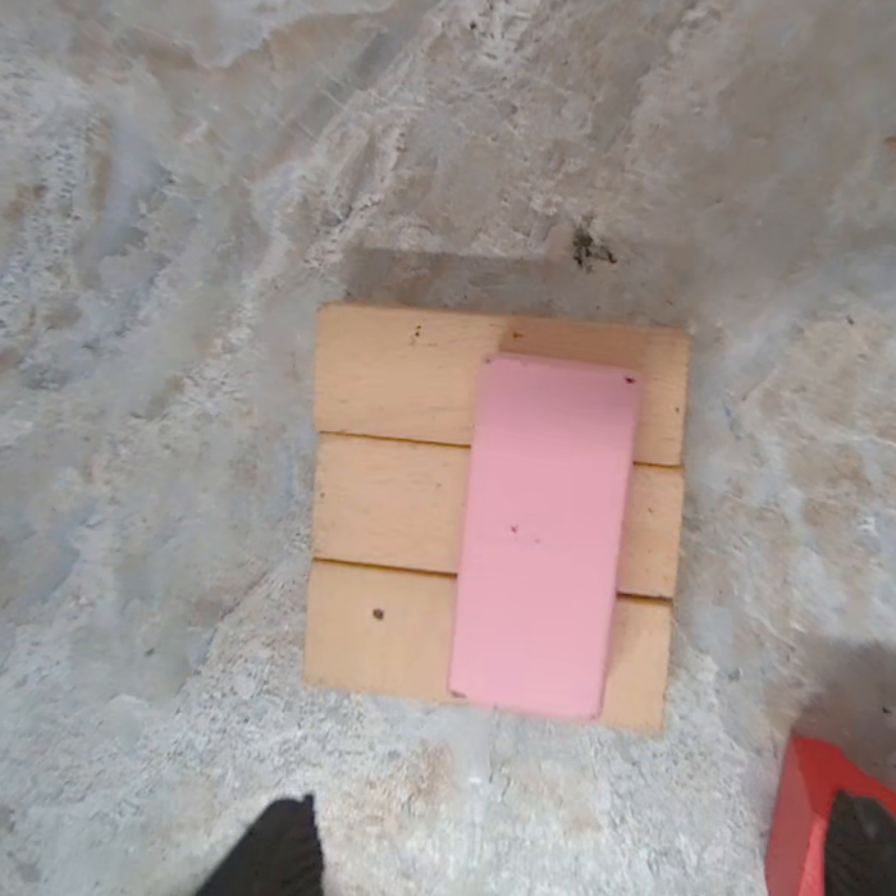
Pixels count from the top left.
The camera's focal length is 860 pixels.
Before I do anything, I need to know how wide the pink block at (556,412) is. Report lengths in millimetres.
28
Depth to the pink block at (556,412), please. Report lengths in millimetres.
155
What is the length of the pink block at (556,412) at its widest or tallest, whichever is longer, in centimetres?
6.0
